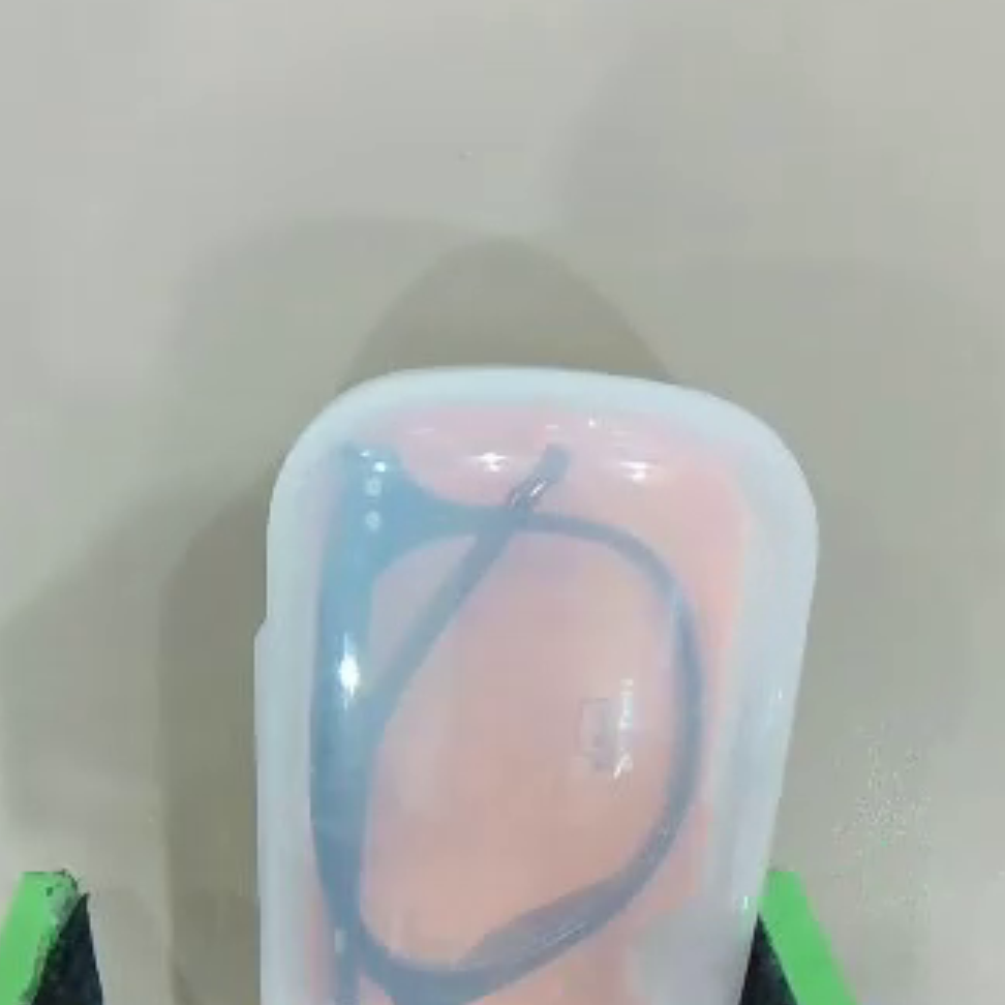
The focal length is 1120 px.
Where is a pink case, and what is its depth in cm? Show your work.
Location: (531, 786)
Opposite edges: (257, 813), (766, 865)
Apparent size = sqrt((766 - 257)^2 + (865 - 813)^2) = 512 px
Actual size ≈ 6.2 cm
Distance = focal length * actual size / apparent size = 1120 * 6.2 / 512 = 13.6 cm
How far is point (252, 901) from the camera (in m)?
0.158
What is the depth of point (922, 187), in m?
0.137
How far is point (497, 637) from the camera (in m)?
0.126
